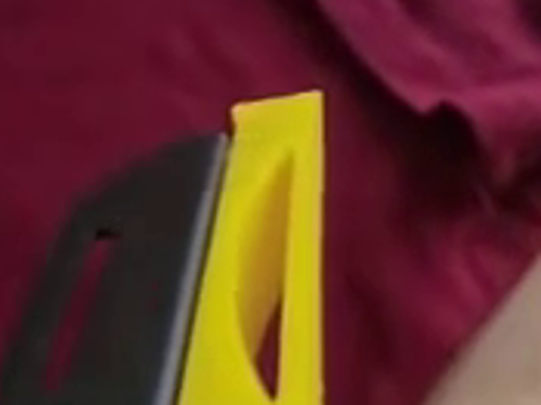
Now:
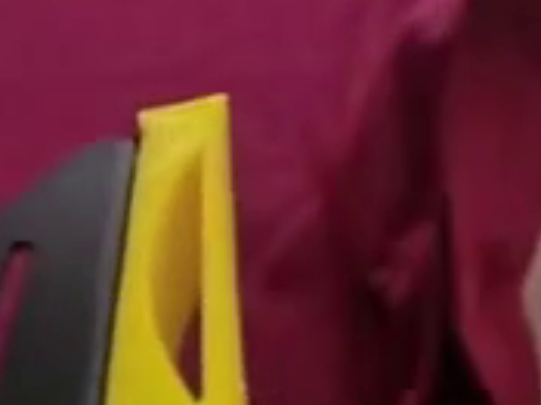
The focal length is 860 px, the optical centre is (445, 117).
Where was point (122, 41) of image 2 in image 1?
out of view
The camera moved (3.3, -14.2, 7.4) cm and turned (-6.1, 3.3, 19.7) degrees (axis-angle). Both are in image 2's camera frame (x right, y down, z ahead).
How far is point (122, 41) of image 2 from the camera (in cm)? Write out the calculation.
Same point in image 1: out of view, so can't triangulate
Depth by eye ≈ 35.2 cm
